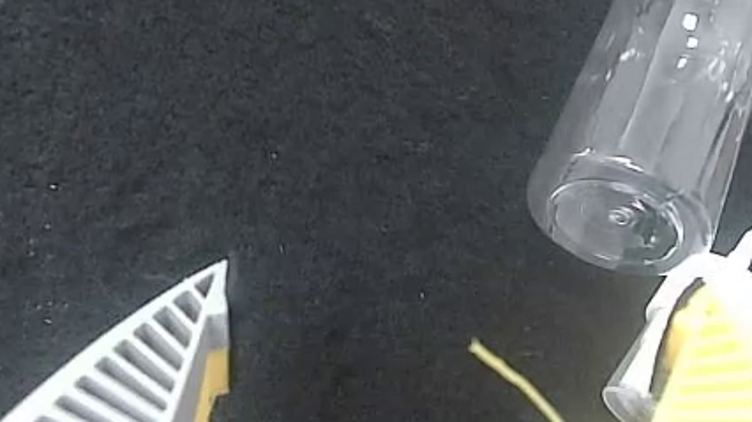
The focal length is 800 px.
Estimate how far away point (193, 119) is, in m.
0.201
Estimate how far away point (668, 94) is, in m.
0.185
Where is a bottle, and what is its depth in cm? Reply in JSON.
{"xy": [627, 184], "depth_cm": 17.1}
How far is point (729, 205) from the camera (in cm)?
21.8
